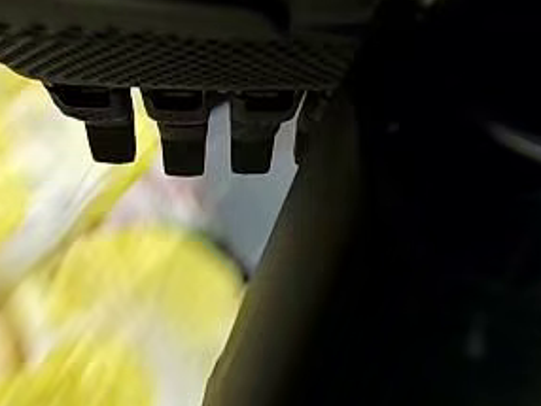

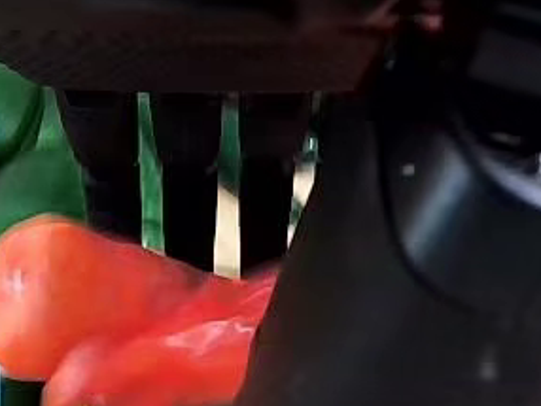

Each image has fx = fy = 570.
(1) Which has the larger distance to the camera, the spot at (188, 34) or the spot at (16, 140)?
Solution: The spot at (16, 140).
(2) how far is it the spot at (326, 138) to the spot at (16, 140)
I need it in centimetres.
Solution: About 21.3 cm.
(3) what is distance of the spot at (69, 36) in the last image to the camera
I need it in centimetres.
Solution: About 6.6 cm.
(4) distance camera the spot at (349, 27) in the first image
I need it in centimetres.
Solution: About 6.5 cm.
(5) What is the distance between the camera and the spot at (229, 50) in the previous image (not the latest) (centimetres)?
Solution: About 7.2 cm.
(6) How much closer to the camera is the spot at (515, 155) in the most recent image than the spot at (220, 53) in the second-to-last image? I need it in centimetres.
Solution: 2.1 cm.
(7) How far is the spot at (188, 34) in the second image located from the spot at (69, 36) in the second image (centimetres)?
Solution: About 1.4 cm.
